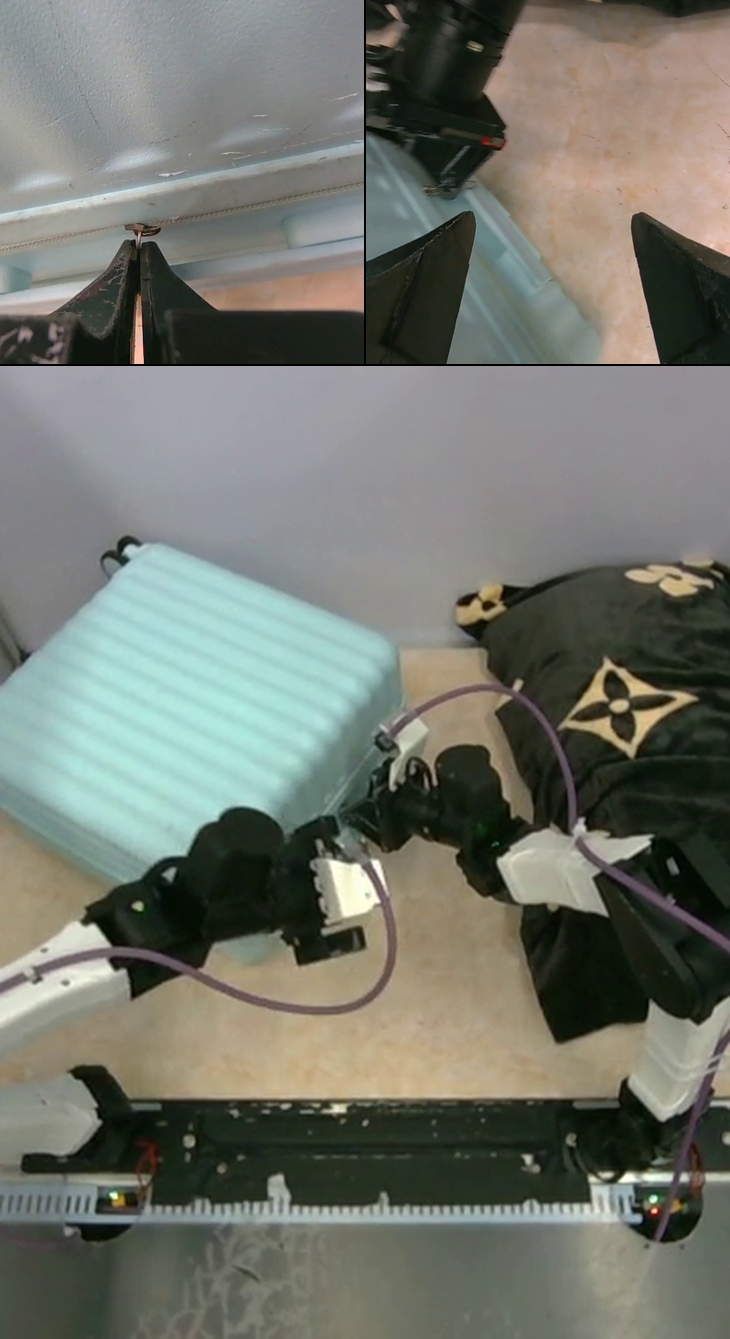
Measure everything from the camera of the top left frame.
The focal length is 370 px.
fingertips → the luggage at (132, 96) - 7.7cm
